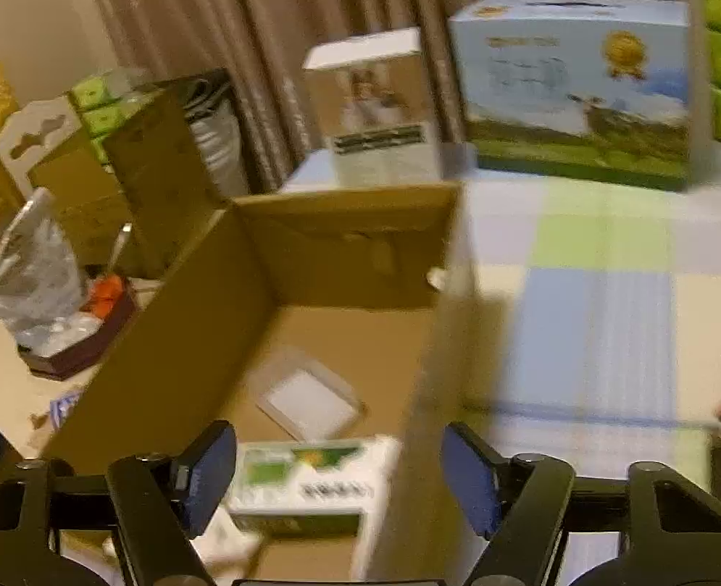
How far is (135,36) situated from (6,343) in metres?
1.196

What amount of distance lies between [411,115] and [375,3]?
97.4cm

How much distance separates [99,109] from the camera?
1325 millimetres

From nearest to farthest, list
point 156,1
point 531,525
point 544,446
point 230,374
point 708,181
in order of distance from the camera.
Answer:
1. point 531,525
2. point 544,446
3. point 230,374
4. point 708,181
5. point 156,1

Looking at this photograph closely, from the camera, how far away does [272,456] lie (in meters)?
0.360

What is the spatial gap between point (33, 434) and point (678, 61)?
1.188 meters

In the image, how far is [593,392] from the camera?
38.9cm

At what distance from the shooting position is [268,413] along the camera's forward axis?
44.6 cm

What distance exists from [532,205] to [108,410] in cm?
49.0

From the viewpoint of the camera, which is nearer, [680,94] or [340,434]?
[340,434]

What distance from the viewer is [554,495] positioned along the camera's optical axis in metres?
0.080

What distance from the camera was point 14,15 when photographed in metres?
1.401

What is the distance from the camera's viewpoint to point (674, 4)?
1.583 ft

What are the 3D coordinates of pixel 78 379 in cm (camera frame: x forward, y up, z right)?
(100.5, -17.9, -58.1)

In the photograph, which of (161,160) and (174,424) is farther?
(161,160)

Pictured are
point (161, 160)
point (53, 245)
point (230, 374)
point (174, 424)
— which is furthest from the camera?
point (161, 160)

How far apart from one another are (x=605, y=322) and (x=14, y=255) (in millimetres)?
1124

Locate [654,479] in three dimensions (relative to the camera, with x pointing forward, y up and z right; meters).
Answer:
(0.079, -0.031, 0.050)

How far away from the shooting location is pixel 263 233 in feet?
1.636

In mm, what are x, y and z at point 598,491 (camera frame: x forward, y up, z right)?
(83, -34, 41)

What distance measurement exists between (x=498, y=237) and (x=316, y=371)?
0.813 ft

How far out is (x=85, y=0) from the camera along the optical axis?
1614 mm

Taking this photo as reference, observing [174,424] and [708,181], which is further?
[708,181]
